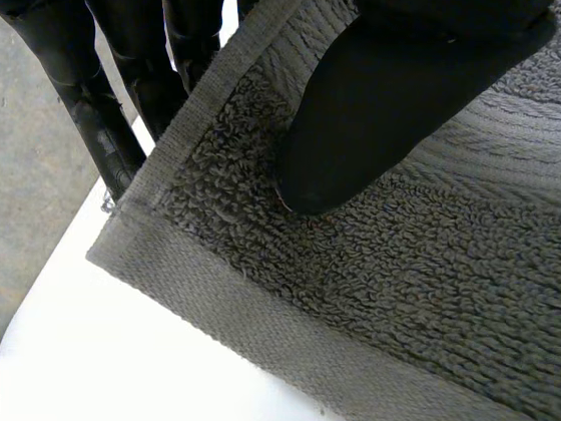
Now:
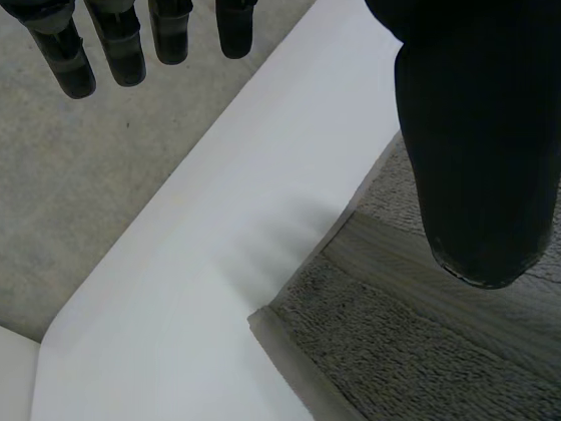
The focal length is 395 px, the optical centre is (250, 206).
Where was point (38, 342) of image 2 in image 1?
out of view
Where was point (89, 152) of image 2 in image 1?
[18, 135]
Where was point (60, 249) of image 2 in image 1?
[2, 247]
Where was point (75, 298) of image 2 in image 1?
[28, 299]
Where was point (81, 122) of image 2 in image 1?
[3, 101]
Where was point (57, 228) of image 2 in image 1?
out of view
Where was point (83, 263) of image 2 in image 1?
[32, 259]
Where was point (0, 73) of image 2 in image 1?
out of view
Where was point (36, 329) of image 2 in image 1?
out of view
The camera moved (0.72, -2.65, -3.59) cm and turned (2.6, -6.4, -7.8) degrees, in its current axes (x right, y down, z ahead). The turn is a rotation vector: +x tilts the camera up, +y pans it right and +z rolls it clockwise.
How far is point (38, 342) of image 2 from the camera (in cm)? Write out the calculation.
Same point in image 1: out of view, so can't triangulate
Depth by eye ≈ 61.5 cm
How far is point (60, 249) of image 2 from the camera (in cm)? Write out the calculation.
Same point in image 1: (2, 247)
Lens distortion: small
With the camera's turn undone = (2, 247) rotated by (-2.6, 6.4, 7.8) degrees = (55, 233)
Parallax in y = 233 − 249 = -16 px
Pixels from centre = 233 − 206 = 27 px
Depth = (focal length × move down − pixels from centre × move ahead) / parallax = (395 × (-2.65) − 27 × (-3.59)) / (-16) = (-1046.75 − (-96.93)) / (-16) = -949.82 / (-16) = 59.4 cm
